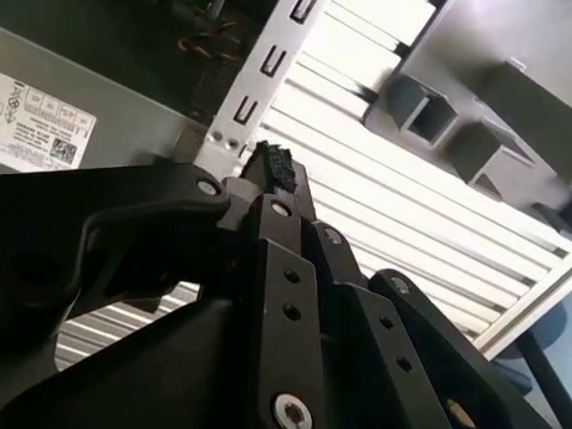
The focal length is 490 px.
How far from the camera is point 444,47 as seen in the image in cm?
34.4

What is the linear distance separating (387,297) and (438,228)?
34.5cm

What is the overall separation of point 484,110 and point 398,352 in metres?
0.33

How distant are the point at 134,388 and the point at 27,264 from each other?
2.4cm

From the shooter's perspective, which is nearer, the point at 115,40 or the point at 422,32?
the point at 115,40

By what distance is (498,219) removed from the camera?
43.7 cm

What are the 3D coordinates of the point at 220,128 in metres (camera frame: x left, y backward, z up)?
(0.026, -0.192, 0.034)

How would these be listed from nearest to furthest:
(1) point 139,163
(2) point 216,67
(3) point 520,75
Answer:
(1) point 139,163, (2) point 216,67, (3) point 520,75

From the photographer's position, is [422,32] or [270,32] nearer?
[270,32]

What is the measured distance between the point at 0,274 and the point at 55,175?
0.092ft

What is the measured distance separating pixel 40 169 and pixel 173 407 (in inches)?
7.33

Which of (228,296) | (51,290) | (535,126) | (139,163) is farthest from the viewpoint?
(535,126)

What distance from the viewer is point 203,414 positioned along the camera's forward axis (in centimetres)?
6.6

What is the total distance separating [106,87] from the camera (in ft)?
0.64

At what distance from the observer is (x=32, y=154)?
0.696ft

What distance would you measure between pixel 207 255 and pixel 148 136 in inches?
4.55

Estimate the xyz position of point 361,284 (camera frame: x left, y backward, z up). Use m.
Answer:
(-0.016, -0.110, -0.015)

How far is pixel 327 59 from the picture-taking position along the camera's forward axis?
349 mm

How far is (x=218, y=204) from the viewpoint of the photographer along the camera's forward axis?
0.11m

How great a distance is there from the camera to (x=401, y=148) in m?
0.39

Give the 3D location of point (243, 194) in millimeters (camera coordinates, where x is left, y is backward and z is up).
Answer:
(11, -127, 5)

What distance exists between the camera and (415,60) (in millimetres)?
348

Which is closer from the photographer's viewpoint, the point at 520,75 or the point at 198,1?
the point at 198,1
